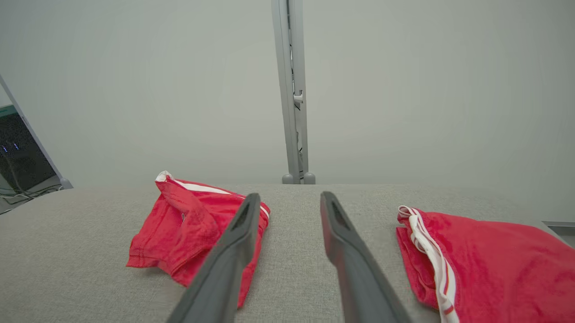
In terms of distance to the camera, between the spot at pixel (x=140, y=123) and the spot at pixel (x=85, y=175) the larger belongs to the spot at pixel (x=85, y=175).
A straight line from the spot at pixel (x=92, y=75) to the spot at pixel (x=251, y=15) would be 22.1 inches long.
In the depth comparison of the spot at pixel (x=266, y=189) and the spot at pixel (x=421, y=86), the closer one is the spot at pixel (x=266, y=189).
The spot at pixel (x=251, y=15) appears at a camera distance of 22.0 inches.
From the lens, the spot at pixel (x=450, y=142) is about 24.9 inches away.
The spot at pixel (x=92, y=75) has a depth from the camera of 27.3 inches.
